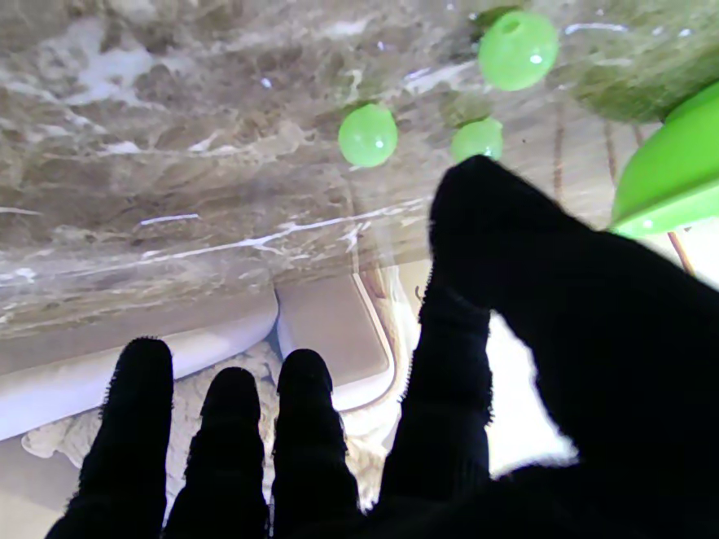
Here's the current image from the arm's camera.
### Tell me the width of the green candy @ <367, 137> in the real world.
2.0cm

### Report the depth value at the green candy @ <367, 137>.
15.1cm

